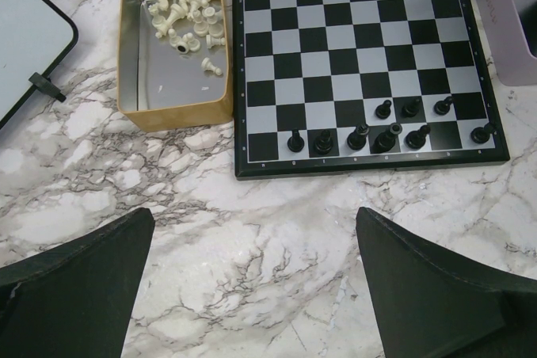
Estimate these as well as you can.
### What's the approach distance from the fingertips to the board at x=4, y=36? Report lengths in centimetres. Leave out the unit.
26.8

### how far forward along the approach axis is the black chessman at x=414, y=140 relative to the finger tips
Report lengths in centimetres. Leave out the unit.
16.6

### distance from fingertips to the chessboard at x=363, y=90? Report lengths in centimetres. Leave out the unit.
27.2

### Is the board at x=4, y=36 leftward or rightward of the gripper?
left

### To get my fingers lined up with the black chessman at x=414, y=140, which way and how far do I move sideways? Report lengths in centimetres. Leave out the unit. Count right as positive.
15.6

